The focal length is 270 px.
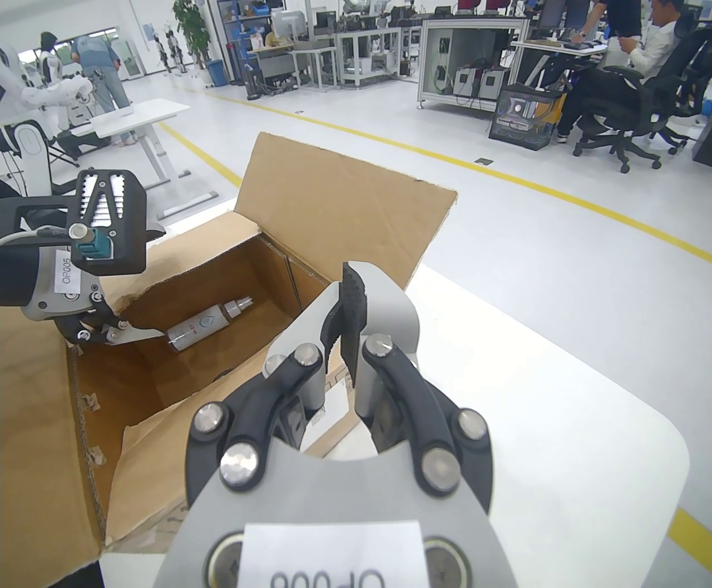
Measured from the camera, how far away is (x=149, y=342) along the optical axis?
0.397 m

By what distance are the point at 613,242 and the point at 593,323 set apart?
65.8 centimetres

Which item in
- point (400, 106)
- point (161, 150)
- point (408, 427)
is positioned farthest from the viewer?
point (400, 106)

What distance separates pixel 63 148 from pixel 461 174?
4693 millimetres

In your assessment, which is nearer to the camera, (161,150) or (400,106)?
(161,150)

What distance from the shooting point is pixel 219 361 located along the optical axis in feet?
1.339

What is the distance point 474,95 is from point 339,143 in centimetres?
164.6

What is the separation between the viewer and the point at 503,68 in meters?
2.483

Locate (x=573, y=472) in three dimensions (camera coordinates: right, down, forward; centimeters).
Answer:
(24.9, 19.6, 26.1)

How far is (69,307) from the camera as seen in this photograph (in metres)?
0.211

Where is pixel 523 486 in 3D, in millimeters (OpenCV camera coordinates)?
(190, 207, 262)

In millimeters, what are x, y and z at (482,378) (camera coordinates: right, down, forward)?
(185, 119, 345)

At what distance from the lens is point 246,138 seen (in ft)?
9.697

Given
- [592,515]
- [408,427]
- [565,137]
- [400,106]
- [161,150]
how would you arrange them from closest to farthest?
[408,427] < [592,515] < [161,150] < [565,137] < [400,106]

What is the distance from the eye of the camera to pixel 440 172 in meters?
2.031

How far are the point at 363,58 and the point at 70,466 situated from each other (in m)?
5.291

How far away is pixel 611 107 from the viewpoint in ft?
5.772

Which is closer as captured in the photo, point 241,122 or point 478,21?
point 478,21

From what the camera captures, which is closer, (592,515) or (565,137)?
(592,515)

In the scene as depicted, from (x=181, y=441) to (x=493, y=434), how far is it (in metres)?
0.321

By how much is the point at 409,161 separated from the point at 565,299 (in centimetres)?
163.4

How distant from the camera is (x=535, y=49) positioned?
2087 millimetres

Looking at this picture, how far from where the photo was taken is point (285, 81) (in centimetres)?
436.8
